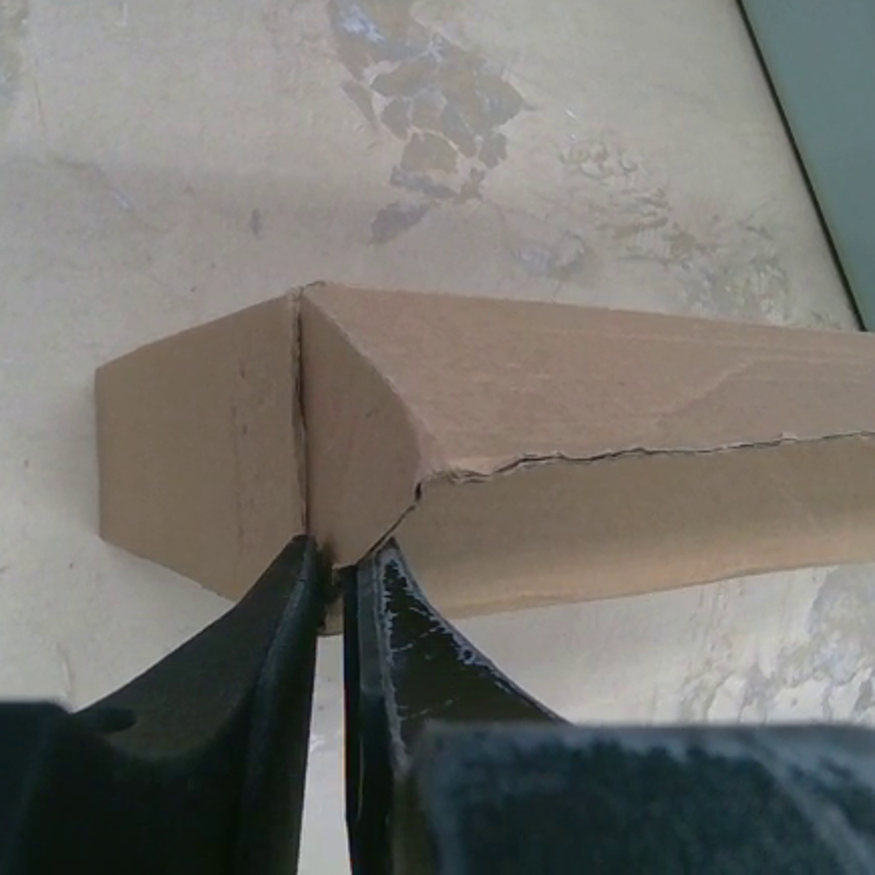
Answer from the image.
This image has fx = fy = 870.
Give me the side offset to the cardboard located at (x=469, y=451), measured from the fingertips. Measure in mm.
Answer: 18mm right
